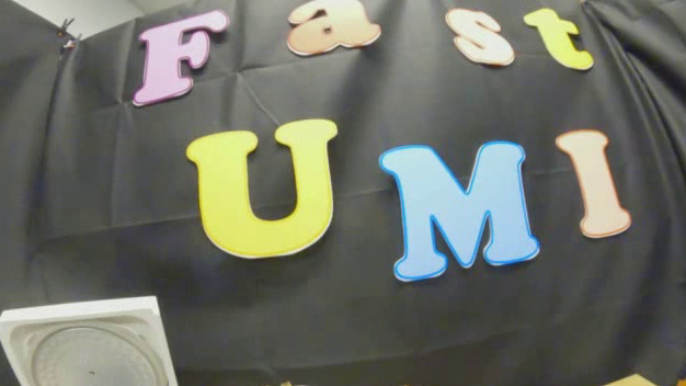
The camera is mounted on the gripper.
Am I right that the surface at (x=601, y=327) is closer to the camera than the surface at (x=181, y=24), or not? yes
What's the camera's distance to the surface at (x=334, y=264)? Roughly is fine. approx. 74 cm
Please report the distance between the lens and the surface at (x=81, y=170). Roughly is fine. approx. 78 cm
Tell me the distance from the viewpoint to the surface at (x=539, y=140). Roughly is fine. approx. 80 cm
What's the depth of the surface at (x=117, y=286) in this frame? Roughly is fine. approx. 70 cm
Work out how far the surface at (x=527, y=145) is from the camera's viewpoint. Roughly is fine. approx. 80 cm
